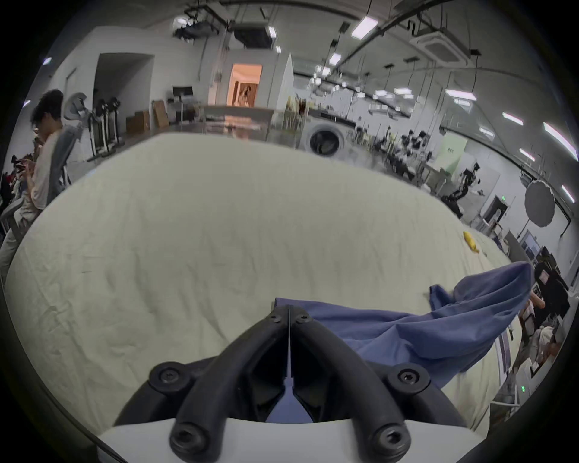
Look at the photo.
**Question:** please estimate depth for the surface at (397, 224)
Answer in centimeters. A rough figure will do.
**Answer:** 44 centimeters

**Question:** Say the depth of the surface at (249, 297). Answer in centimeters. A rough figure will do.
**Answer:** 20 centimeters

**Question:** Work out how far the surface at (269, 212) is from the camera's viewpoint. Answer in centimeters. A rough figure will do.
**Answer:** 34 centimeters

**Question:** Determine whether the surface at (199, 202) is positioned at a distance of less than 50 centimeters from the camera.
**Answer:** yes

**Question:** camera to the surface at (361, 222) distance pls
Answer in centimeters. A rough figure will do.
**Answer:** 40 centimeters

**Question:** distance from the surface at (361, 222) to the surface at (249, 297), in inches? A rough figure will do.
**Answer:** 12 inches

